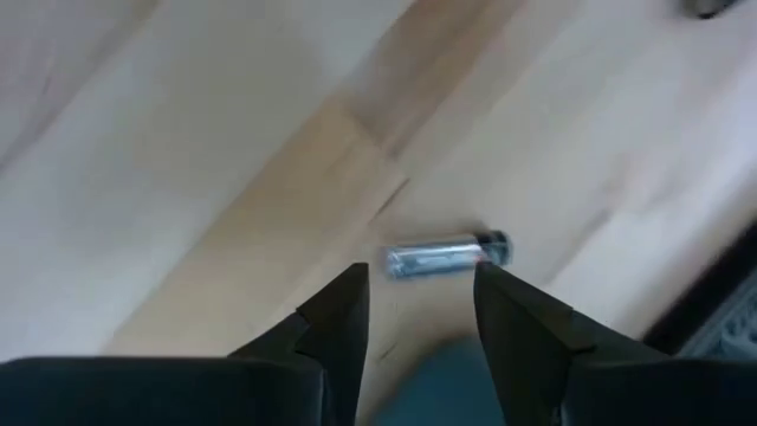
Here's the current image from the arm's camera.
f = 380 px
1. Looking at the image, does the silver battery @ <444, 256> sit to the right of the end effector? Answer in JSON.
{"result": true}
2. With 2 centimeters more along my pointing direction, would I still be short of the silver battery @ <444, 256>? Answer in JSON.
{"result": true}
